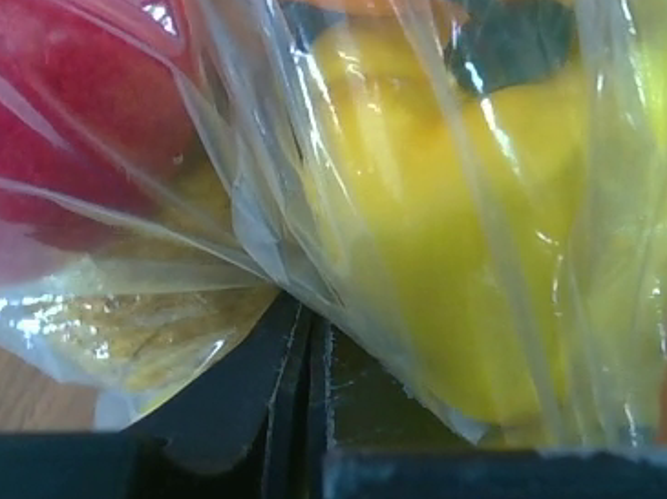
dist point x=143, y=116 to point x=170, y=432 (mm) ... 84
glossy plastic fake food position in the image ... x=492, y=211
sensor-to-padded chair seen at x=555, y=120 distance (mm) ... not in this picture
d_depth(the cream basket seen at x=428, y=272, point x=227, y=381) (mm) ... no cream basket in view
